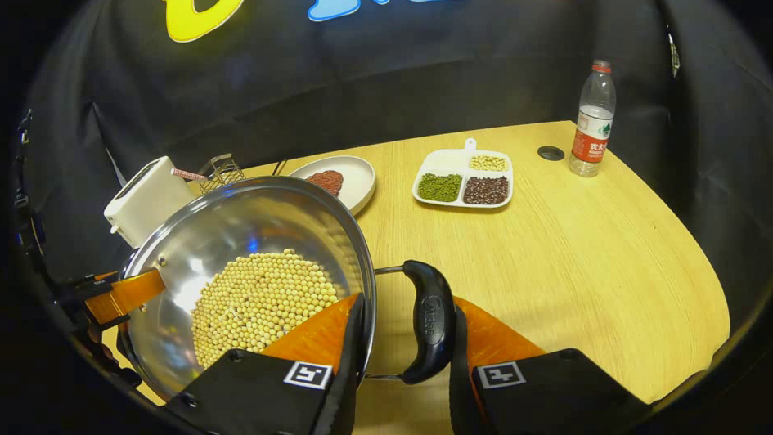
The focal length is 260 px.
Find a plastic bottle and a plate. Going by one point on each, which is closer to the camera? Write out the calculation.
Plastic bottle: at (599, 88), depth ≈ 29.3 cm
Plate: at (446, 162), depth ≈ 47.9 cm
Depths: 29.3 < 47.9
Closer to the camera: plastic bottle
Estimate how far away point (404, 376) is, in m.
0.084
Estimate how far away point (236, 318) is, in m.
0.171
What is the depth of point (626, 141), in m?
0.557
